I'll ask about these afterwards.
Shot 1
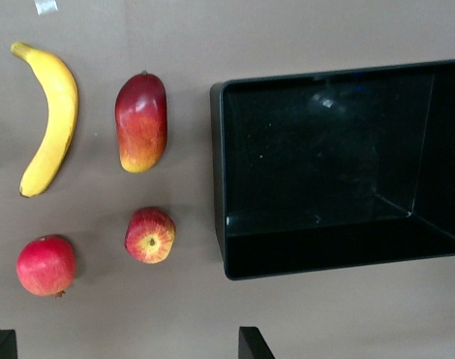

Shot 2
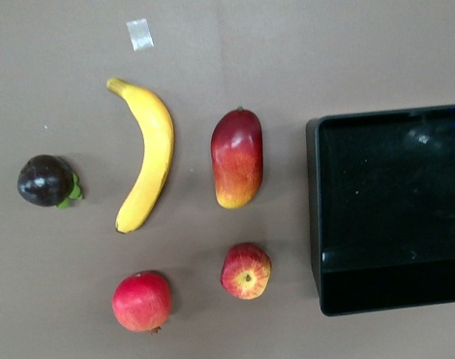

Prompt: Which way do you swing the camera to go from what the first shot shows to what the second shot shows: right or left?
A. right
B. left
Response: B

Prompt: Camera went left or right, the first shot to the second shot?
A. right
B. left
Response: B

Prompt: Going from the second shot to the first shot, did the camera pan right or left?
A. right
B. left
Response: A

